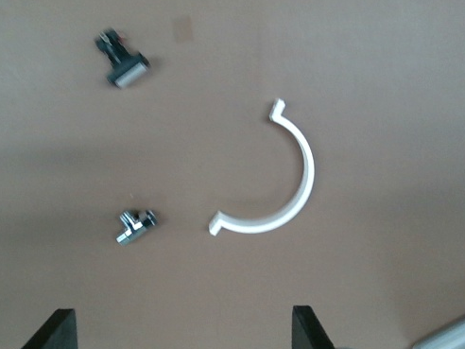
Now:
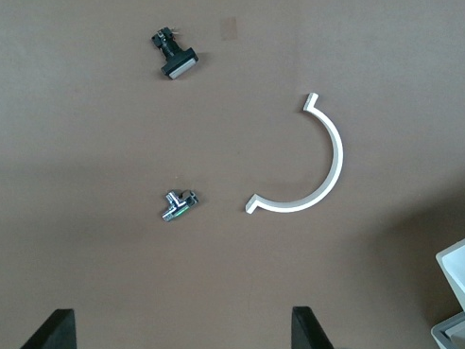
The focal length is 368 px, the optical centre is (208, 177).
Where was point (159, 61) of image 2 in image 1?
[104, 66]
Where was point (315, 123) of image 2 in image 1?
[282, 133]
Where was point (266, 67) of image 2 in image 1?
[226, 72]
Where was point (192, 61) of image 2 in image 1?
[142, 67]
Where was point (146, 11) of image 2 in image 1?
[88, 10]
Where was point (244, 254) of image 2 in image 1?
[209, 277]
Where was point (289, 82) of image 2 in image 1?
[253, 88]
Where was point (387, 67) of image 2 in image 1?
[360, 70]
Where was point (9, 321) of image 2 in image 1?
out of view
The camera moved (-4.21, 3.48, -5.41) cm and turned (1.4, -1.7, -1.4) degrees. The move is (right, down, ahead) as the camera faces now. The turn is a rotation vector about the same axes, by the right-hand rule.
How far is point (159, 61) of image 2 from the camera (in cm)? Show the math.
Same point in image 1: (104, 66)
Lens distortion: small
Corrected for the turn = (104, 66) rotated by (-1.4, 1.7, 1.4) degrees = (119, 74)
Disparity in x = 119 - 159 = -40 px
Pixels from centre = 119 - 208 = -89 px
Depth = (focal length × move right - pixels from centre × move ahead) / disparity = (368 × (-4.21) - (-89) × (-5.41)) / (-40) = (-1549.28 - 481.49) / (-40) = -2030.77 / (-40) = 50.8 cm
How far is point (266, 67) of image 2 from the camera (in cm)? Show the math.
Same point in image 1: (226, 72)
Lens distortion: small
Corrected for the turn = (226, 72) rotated by (-1.4, 1.7, 1.4) degrees = (239, 82)
Disparity in x = 239 - 266 = -27 px
Pixels from centre = 239 - 208 = 31 px
Depth = (focal length × move right - pixels from centre × move ahead) / disparity = (368 × (-4.21) - 31 × (-5.41)) / (-27) = (-1549.28 - (-167.71)) / (-27) = -1381.57 / (-27) = 51.2 cm
